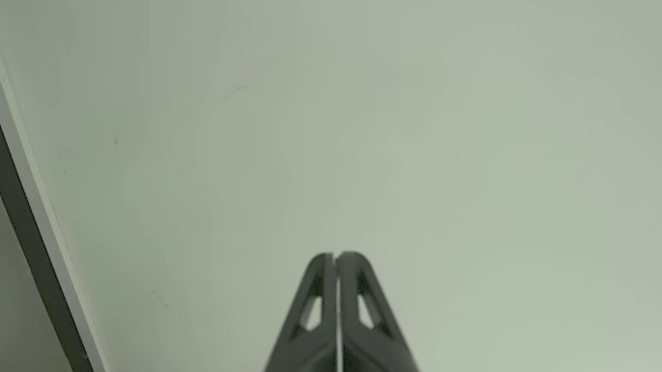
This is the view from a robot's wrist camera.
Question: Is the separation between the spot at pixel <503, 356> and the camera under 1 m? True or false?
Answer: true

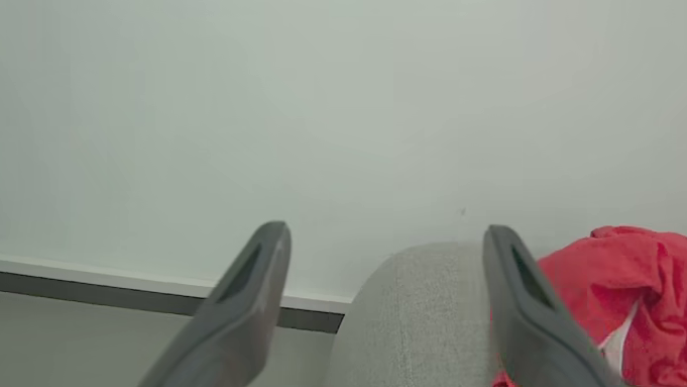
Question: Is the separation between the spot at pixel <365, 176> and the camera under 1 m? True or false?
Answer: true

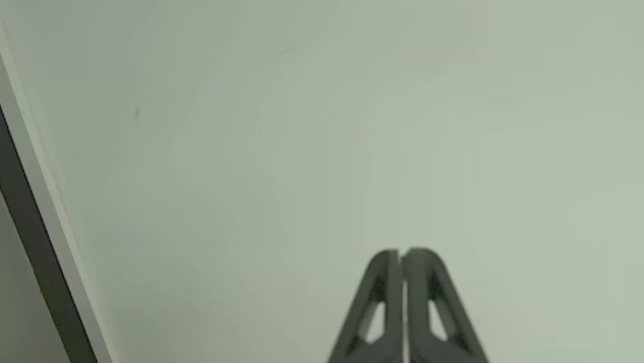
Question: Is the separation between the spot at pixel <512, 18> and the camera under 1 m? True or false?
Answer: true

